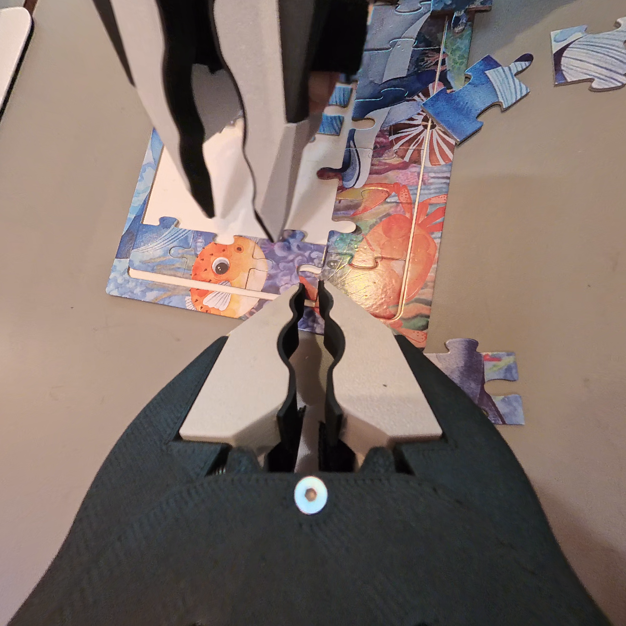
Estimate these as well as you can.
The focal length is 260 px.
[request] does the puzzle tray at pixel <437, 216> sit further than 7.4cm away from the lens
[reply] yes
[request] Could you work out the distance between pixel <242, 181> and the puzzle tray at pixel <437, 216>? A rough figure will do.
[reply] about 13cm
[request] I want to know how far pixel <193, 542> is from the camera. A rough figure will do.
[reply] about 4cm
